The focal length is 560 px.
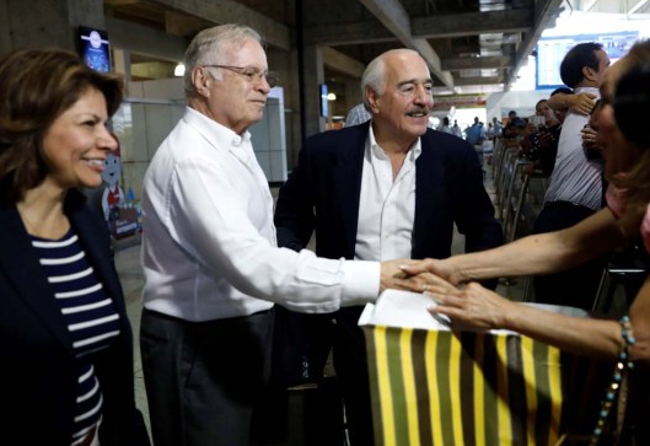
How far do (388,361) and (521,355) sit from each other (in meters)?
0.28

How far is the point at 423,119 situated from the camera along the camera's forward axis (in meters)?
2.09

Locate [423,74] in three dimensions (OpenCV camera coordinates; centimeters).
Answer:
(38, -58, 217)

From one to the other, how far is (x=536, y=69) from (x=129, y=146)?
37.9 ft

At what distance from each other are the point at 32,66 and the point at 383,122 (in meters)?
1.29

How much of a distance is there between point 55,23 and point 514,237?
16.2ft

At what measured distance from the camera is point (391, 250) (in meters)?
2.07

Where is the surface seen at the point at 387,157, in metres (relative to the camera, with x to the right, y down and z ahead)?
(0.24, -0.25, 2.13)

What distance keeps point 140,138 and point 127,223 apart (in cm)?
121

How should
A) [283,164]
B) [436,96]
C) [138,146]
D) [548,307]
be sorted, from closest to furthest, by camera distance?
[548,307], [138,146], [283,164], [436,96]

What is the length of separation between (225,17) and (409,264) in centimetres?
873

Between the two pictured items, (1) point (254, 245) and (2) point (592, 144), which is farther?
(2) point (592, 144)

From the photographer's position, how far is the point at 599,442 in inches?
43.4

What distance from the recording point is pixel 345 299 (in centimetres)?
143

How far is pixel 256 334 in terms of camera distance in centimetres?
162

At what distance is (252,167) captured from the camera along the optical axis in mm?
1660

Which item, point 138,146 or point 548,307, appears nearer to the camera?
point 548,307

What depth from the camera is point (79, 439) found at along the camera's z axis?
1.29 metres

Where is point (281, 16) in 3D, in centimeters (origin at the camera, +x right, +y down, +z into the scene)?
(-89, -426, 1139)

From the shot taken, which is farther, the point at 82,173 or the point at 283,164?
the point at 283,164

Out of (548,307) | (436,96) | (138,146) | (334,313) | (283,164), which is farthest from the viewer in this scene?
(436,96)

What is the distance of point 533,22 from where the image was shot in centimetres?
1039

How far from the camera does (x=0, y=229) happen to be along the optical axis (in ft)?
3.65
